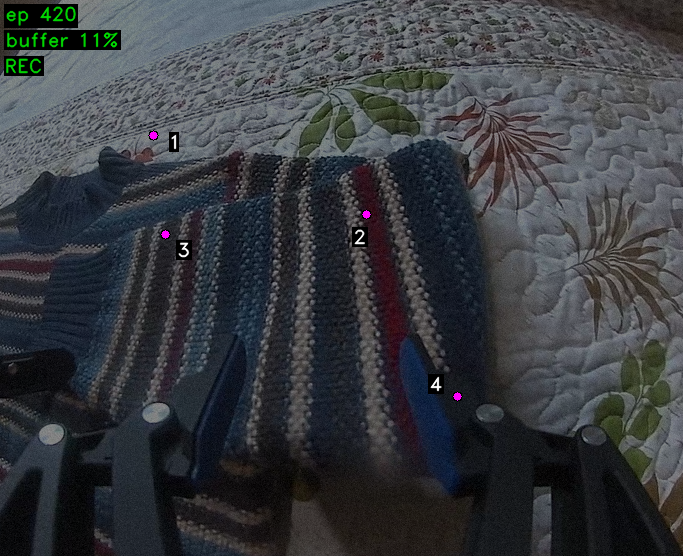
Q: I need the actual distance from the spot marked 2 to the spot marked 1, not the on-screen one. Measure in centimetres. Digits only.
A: 25.9
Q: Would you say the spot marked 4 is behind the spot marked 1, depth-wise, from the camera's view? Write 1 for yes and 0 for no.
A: 0
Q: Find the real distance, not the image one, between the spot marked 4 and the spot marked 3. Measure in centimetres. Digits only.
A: 20.2
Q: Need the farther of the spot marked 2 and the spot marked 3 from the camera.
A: spot marked 3
